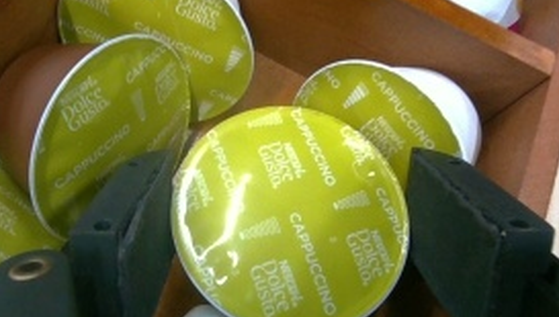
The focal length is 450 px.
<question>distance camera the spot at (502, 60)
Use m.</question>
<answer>Its depth is about 0.114 m.</answer>
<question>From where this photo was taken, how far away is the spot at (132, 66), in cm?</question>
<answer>9.9 cm or so.</answer>
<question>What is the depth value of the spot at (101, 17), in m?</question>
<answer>0.111 m or so.</answer>
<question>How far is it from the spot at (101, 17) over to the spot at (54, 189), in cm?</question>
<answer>Looks like 4.8 cm.</answer>
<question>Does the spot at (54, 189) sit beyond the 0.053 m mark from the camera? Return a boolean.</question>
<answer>true</answer>
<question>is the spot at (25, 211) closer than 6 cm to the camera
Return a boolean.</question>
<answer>false</answer>
